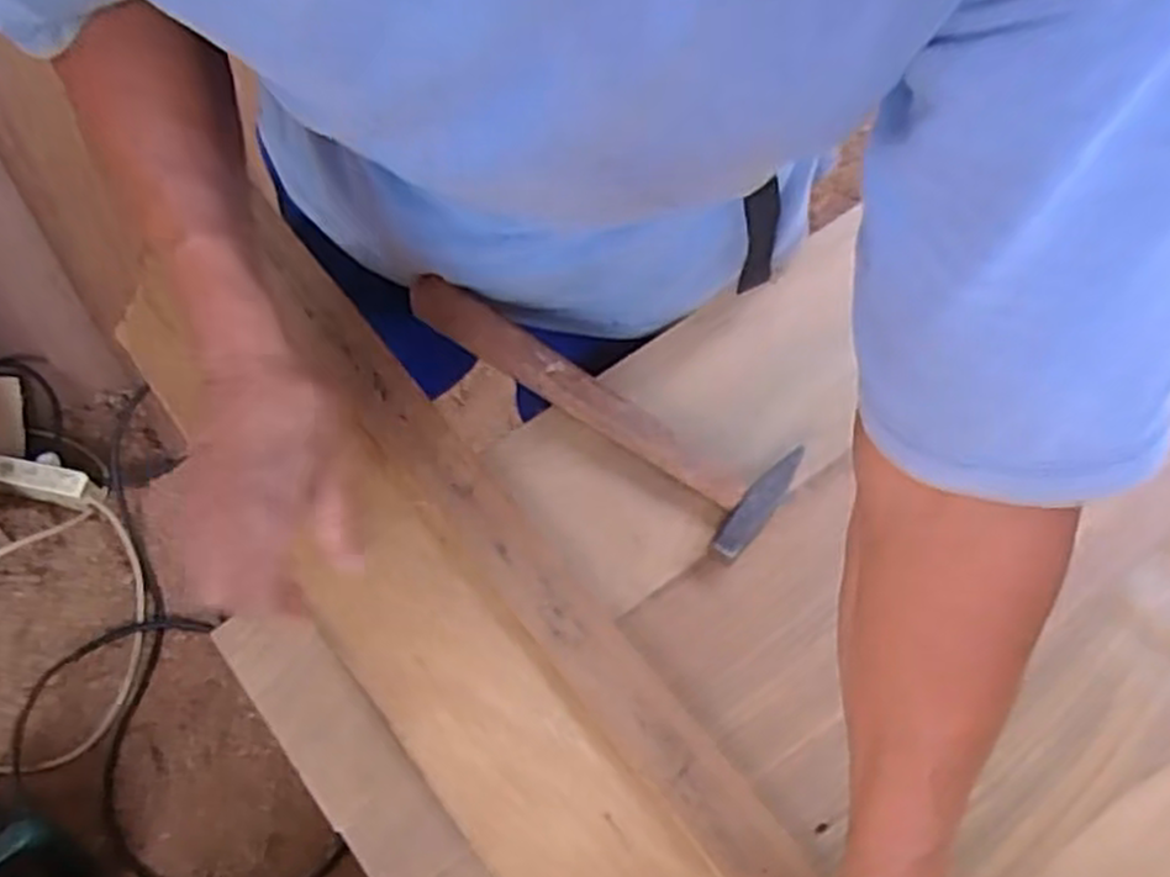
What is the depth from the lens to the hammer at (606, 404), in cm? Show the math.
Edges: (411, 302), (793, 481)
True size parallel to the image plane ≈ 27.7 cm
Apparent size = √((793 − 411)² + (481 − 302)²) = 422 px
Focal length ≈ 930 px
Distance from the camera = focal length × true size / apparent size = 930 × 27.7 / 422 = 61.0 cm
